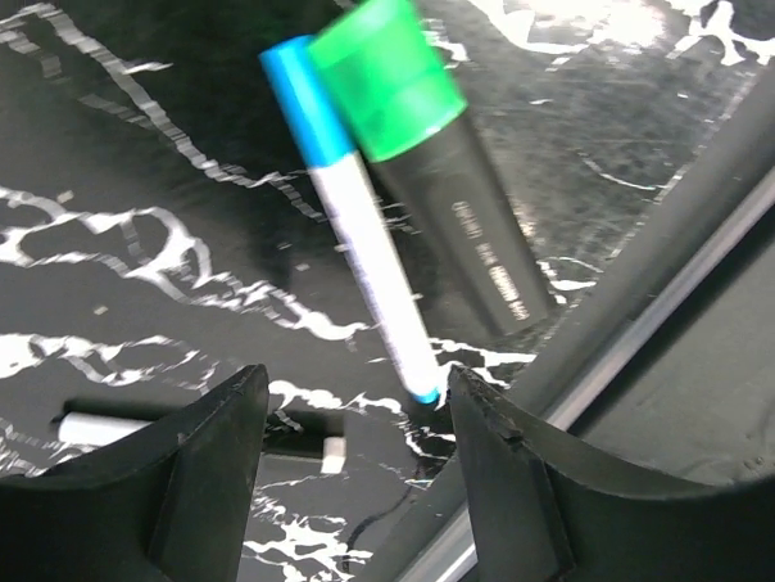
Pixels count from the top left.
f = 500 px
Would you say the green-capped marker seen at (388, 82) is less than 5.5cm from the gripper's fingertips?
no

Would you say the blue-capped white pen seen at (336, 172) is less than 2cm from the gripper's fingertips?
no

